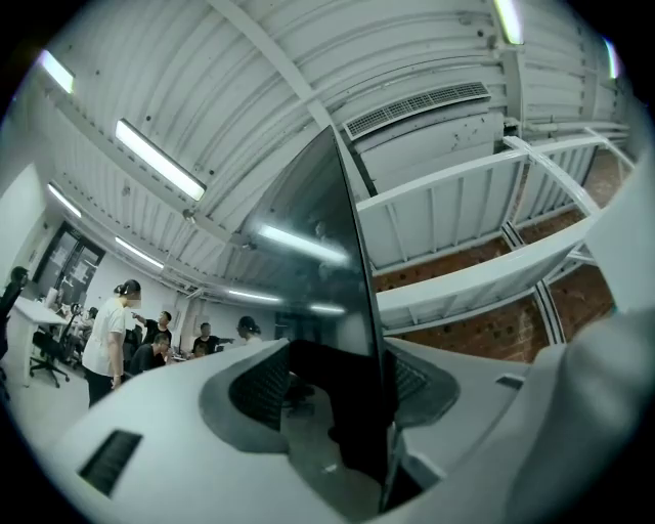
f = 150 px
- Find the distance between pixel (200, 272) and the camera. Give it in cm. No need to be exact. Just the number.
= 316
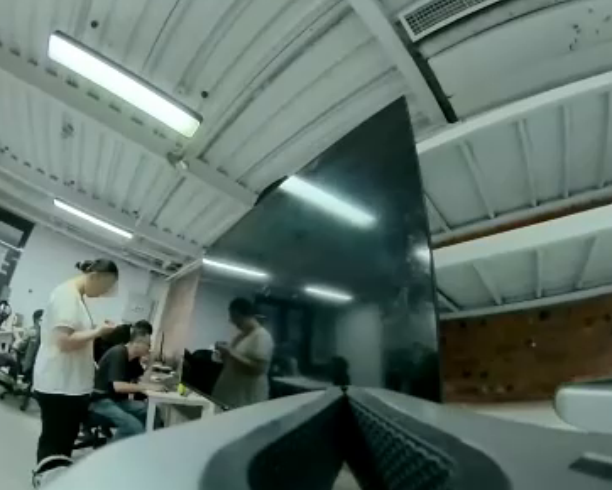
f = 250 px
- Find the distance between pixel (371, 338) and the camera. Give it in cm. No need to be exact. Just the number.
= 36
